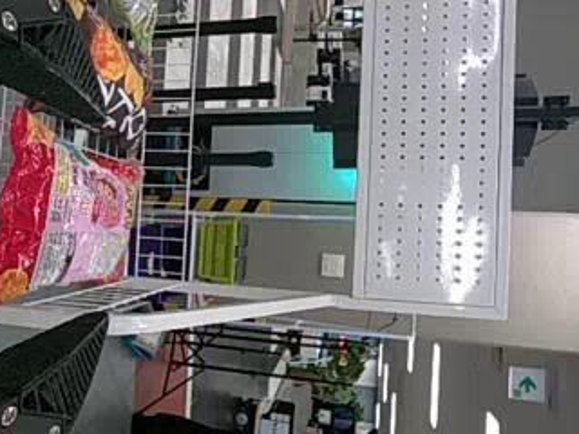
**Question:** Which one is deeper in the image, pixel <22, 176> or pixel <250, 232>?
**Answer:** Pixel <250, 232>.

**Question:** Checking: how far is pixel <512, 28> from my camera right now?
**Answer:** Approximately 0.53 meters.

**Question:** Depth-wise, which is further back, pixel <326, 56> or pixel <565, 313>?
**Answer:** Pixel <326, 56>.

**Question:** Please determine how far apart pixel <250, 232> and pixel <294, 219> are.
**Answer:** Approximately 0.26 meters.

